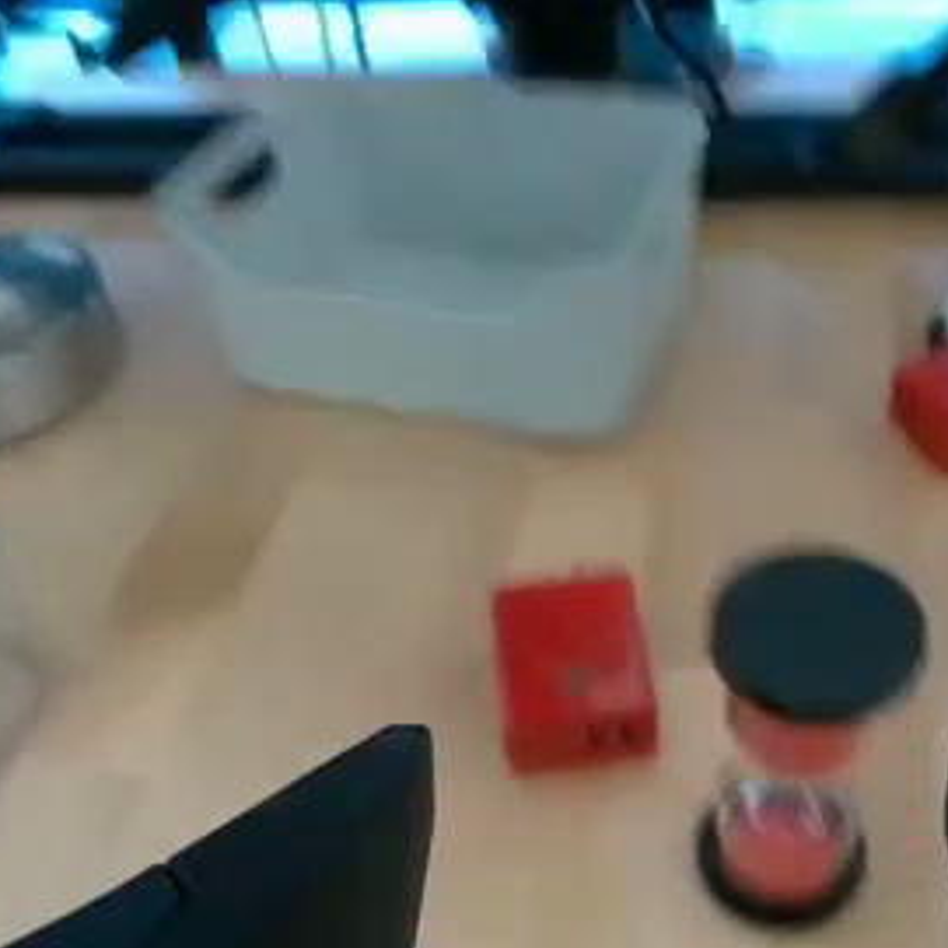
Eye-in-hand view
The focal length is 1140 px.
### Teleop here, how wide is the black disc at pixel (816, 617) so I can set the jaws?
Options: 6.2 centimetres | 8.8 centimetres | 4.4 centimetres
4.4 centimetres

### Estimate depth: the black disc at pixel (816, 617).
Options: 24.3 centimetres | 14.2 centimetres
24.3 centimetres

